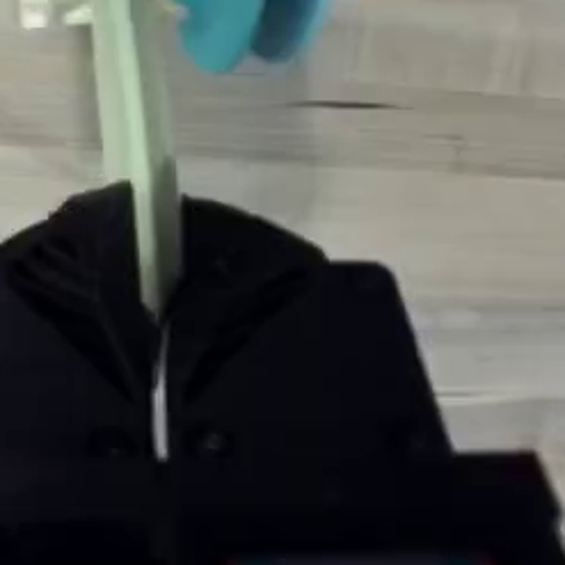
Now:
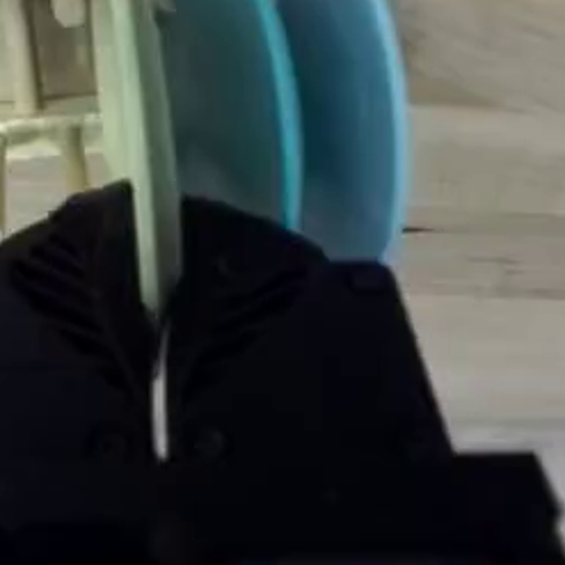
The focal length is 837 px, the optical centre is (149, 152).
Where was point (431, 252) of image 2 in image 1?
[392, 128]
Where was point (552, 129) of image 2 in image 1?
[473, 15]
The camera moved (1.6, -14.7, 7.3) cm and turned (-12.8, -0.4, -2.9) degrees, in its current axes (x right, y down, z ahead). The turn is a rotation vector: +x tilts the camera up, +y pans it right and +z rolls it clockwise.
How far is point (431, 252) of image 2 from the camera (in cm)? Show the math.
Match in image 1: (392, 128)
Lens distortion: small
Corrected for the turn = (392, 128) rotated by (12.8, 0.4, 2.9) degrees = (412, -51)
Parallax in y = -51 − 252 = -303 px
Pixels from centre = -51 − 152 = -203 px
Depth = (focal length × move down − pixels from centre × move ahead) ÷ parallax = (837 × (-14.7) − (-203) × 7.3) ÷ (-303) = (-12303.9 − (-1481.9)) ÷ (-303) = -10822 ÷ (-303) = 35.7 cm
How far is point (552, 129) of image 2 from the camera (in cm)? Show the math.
Match in image 1: (473, 15)
Lens distortion: small
Corrected for the turn = (473, 15) rotated by (12.8, 0.4, 2.9) degrees = (512, -170)
Parallax in y = -170 − 129 = -299 px
Pixels from centre = -170 − 152 = -322 px
Depth = (focal length × move down − pixels from centre × move ahead) ÷ parallax = (837 × (-14.7) − (-322) × 7.3) ÷ (-299) = (-12303.9 − (-2350.6)) ÷ (-299) = -9953.3 ÷ (-299) = 33.3 cm
